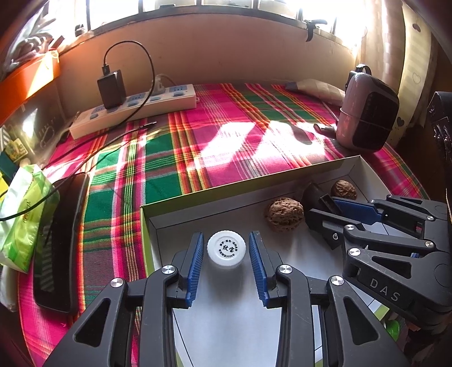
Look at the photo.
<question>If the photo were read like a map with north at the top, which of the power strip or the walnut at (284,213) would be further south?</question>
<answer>the walnut</answer>
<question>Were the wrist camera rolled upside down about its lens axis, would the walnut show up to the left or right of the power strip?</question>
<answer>left</answer>
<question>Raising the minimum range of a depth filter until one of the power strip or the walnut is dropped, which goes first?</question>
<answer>the walnut</answer>
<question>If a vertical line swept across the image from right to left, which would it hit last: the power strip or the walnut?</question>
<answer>the power strip</answer>
